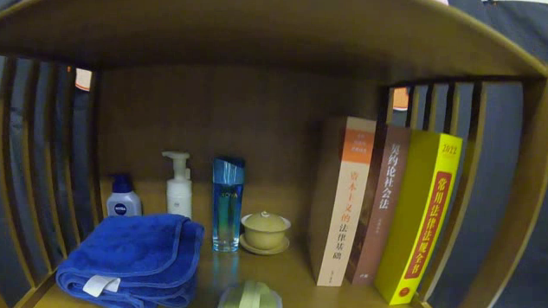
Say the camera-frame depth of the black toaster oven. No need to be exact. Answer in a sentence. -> I can't find the black toaster oven in this picture.
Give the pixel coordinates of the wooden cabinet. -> (238, 12)
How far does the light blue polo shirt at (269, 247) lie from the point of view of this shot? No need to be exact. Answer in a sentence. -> I can't answer that: there isn't a light blue polo shirt in the photo.
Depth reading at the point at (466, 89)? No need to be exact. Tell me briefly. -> About 0.33 metres from the camera.
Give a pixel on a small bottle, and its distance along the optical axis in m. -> (124, 198), 0.45 metres
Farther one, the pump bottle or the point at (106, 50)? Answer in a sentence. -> The pump bottle is further.
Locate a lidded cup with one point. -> (265, 230)
